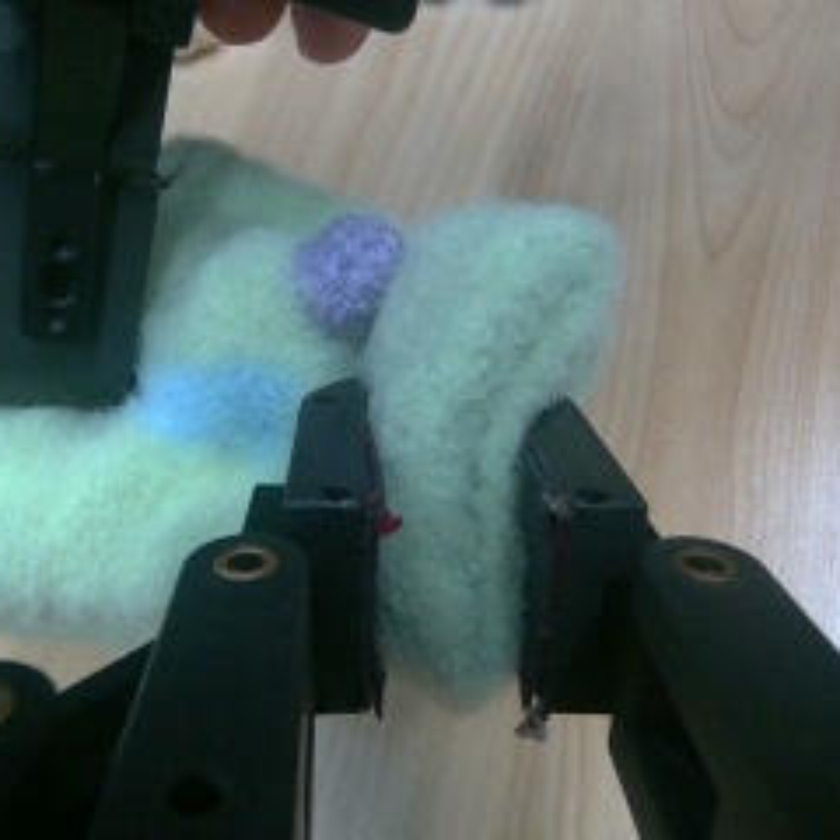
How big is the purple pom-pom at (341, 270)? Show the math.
True span ≈ 1.6 cm
Opposite edges: (318, 325), (365, 216)
Span in pixels = √((365 − 318)² + (325 − 216)²) = 119 px
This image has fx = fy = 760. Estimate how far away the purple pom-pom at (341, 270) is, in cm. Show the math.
Depth = focal length × true span / span in pixels = 760 × 1.6 / 119 = 10.2 cm
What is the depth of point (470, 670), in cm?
8.3
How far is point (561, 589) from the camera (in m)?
0.07
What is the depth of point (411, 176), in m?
0.24
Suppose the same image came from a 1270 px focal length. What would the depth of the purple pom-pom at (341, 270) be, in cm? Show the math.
Depth = focal length × true span / span in pixels = 1270 × 1.6 / 119 = 17.1 cm
